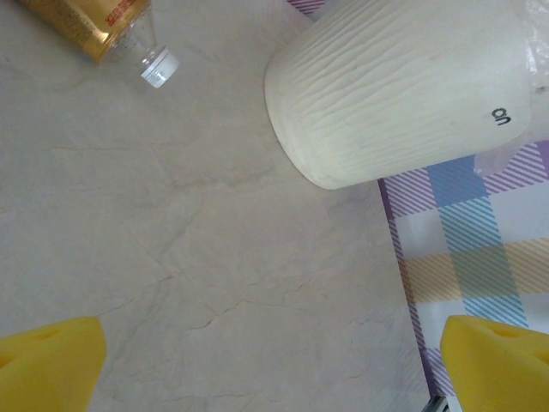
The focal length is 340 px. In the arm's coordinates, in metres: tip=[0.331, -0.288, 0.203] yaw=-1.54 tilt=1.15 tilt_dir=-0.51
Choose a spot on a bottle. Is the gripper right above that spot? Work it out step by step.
Bottle: at (113, 30)
Spot straight below the gripper: (46, 352)
Error right in the picture ≈ -0.028 m, after correcting for the viewing angle (in raw pixels, the point is right of the landing spot)
Error up in the picture ≈ 0.205 m
Picture right, in the arm's axes = (cos(yaw), sin(yaw)) = (cos(-1.54), sin(-1.54)) = (0.031, -1.000)
Picture up, in the arm's axes = (-sin(yaw), cos(yaw)) = (1.000, 0.031)
Move = error right * picture right + error up * picture up = -0.028 * (0.031, -1.000) + 0.205 * (1.000, 0.031) = (0.204, 0.034) m
New position = tip + move = (0.331, -0.288) + (0.204, 0.034) = (0.535, -0.254) m
Distance to move = sqrt(0.204^2 + 0.034^2) = 0.207 m
Lined up (within 0.02 m)? 0.207 >= 0.02, so no
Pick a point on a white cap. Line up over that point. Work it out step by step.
White cap: at (165, 64)
Spot straight below the gripper: (46, 352)
Error right in the picture ≈ 0.016 m
Error up in the picture ≈ 0.212 m
Picture right, in the arm's axes = (cos(yaw), sin(yaw)) = (cos(-1.54), sin(-1.54)) = (0.031, -1.000)
Picture up, in the arm's axes = (-sin(yaw), cos(yaw)) = (1.000, 0.031)
Move = error right * picture right + error up * picture up = 0.016 * (0.031, -1.000) + 0.212 * (1.000, 0.031) = (0.212, -0.009) m
New position = tip + move = (0.331, -0.288) + (0.212, -0.009) = (0.543, -0.297) m
Distance to move = sqrt(0.212^2 + (-0.009)^2) = 0.212 m
Lined up already (within 0.02 m)? 0.212 >= 0.02, so no
